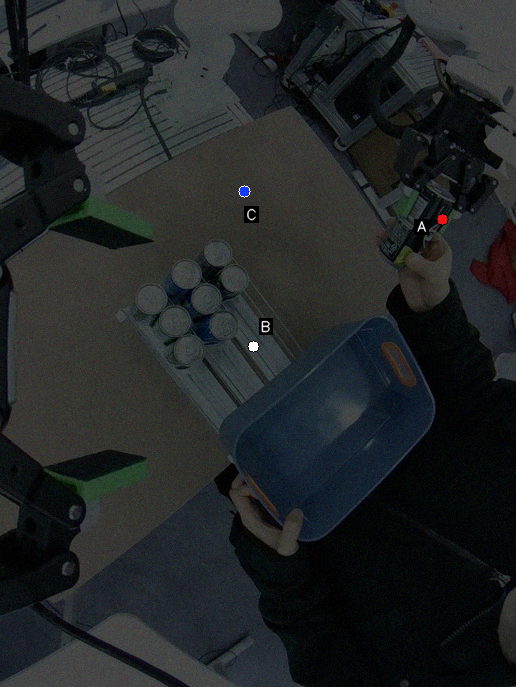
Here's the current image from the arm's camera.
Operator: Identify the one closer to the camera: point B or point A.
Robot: point A
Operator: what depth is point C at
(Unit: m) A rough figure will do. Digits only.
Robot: 0.84
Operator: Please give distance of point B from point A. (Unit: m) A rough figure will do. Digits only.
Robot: 0.48
